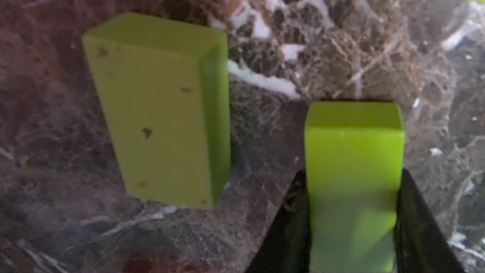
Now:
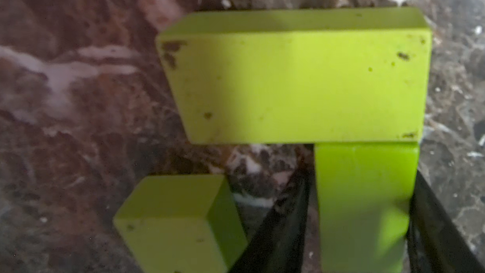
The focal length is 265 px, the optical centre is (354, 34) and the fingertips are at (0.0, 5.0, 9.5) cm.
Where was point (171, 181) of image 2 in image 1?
[160, 22]
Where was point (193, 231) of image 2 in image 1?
[181, 75]
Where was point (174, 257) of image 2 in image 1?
[148, 109]
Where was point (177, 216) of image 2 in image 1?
[165, 50]
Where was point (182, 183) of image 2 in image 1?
[174, 25]
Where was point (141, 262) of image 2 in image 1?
[106, 108]
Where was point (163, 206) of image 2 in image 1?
[147, 38]
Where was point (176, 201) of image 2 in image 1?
[164, 38]
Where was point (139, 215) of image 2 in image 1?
[116, 39]
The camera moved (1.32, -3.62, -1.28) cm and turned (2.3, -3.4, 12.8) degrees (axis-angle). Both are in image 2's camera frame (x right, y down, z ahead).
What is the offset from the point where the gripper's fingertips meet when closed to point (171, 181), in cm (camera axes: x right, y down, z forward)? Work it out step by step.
In image 1: (160, 22)
Lens distortion: small, but non-square pixels can throw off triangulation
Depth ≈ 9.1 cm
Right of the camera ≈ -6.3 cm
Down from the camera ≈ 4.8 cm
Offset = (right, down, depth) - fingertips = (-6.3, 4.8, 9.1) - (0.0, 5.0, 9.5) = (-6.3, -0.2, -0.4) cm
Between the fingers? no
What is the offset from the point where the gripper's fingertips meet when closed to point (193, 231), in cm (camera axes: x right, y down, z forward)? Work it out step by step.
In image 1: (181, 75)
Lens distortion: small, but non-square pixels can throw off triangulation
Depth ≈ 8.4 cm
Right of the camera ≈ -5.1 cm
Down from the camera ≈ 5.9 cm
Offset = (right, down, depth) - fingertips = (-5.1, 5.9, 8.4) - (0.0, 5.0, 9.5) = (-5.1, 0.9, -1.1) cm
Between the fingers? no
